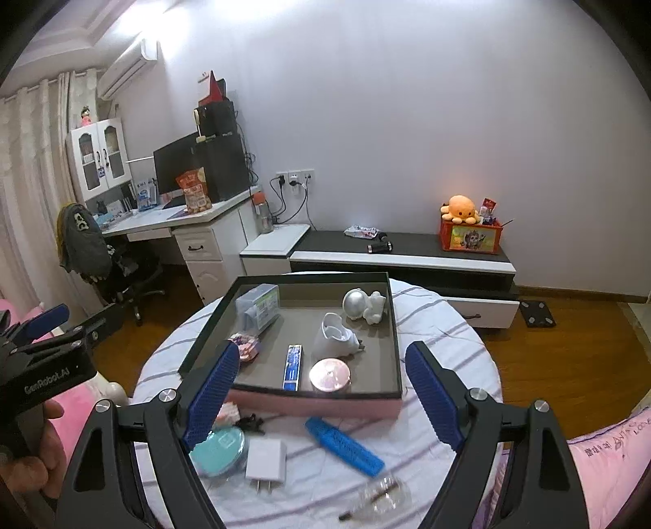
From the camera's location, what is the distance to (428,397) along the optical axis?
0.086 meters

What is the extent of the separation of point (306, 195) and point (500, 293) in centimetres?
122.6

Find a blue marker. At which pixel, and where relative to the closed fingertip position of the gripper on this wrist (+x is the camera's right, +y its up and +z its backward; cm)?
(344, 446), offset (2.4, -14.3, -9.6)

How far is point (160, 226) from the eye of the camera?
1.215m

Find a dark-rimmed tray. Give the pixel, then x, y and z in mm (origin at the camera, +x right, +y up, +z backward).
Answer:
(393, 325), at (95, -62, -318)

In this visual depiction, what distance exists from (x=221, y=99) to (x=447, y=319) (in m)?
1.498

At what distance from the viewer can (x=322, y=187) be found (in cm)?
142.1

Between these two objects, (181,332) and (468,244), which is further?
(468,244)

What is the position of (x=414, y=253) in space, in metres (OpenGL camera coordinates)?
(0.468, 0.128, -1.196)

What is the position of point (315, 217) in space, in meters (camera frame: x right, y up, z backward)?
(-0.037, 0.382, -1.537)

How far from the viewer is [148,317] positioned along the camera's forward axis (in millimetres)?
1647

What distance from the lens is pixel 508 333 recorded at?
3.653 ft

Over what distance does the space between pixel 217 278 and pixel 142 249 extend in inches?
36.22

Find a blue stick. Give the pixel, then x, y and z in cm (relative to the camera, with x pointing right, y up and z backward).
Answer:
(293, 367), at (-3.7, -11.8, -31.9)

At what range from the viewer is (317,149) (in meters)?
1.299

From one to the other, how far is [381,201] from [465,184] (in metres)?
0.510

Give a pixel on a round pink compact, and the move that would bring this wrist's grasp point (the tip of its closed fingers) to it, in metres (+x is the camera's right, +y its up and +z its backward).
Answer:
[330, 375], offset (0.009, -0.070, -0.132)

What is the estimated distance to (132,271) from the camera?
4.951 ft

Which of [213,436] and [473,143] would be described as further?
[473,143]

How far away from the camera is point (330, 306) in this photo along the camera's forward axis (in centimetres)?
44.2

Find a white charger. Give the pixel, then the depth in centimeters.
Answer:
(265, 462), 20.9 centimeters

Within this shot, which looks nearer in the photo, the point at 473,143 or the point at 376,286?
the point at 376,286

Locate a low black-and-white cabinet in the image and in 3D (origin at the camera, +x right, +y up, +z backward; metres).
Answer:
[403, 252], at (0.412, 0.131, -1.208)
